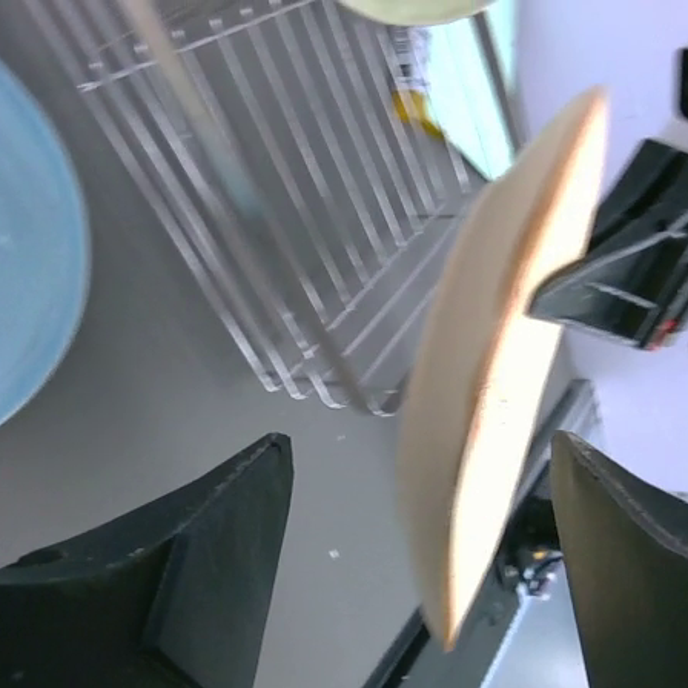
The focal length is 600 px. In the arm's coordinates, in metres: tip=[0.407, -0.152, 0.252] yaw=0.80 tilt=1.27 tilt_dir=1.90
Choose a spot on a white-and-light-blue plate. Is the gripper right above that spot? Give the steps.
White-and-light-blue plate: pixel (2, 272)
Where the gripper would land: (418, 446)
Gap right in the image ~ -0.019 m
Gap up in the image ~ 0.082 m
Image right, in the arm's axes = (cos(yaw), sin(yaw)) = (cos(0.80), sin(0.80)) = (0.697, 0.717)
Image up, in the arm's axes = (-sin(yaw), cos(yaw)) = (-0.717, 0.697)
Move = gap right * image right + gap up * image up = -0.019 * (0.697, 0.717) + 0.082 * (-0.717, 0.697) = (-0.072, 0.044) m
New position = tip + move = (0.407, -0.152) + (-0.072, 0.044) = (0.335, -0.108) m
Distance to move = sqrt((-0.072)**2 + 0.044**2) = 0.084 m
Lined up (within 0.02 m)? 0.084 >= 0.02, so no
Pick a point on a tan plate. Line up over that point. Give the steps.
Tan plate: pixel (479, 372)
Where the gripper would land: (418, 446)
Gap right in the image ~ -0.010 m, after correcting for the viewing angle (in raw pixels, the point is right of the landing spot)
Gap up in the image ~ 0.016 m
Image right, in the arm's axes = (cos(yaw), sin(yaw)) = (cos(0.80), sin(0.80)) = (0.697, 0.717)
Image up, in the arm's axes = (-sin(yaw), cos(yaw)) = (-0.717, 0.697)
Move = gap right * image right + gap up * image up = -0.010 * (0.697, 0.717) + 0.016 * (-0.717, 0.697) = (-0.018, 0.004) m
New position = tip + move = (0.407, -0.152) + (-0.018, 0.004) = (0.389, -0.148) m
Distance to move = sqrt((-0.018)**2 + 0.004**2) = 0.018 m
Already lined up (within 0.02 m)? 0.018 < 0.02, so yes
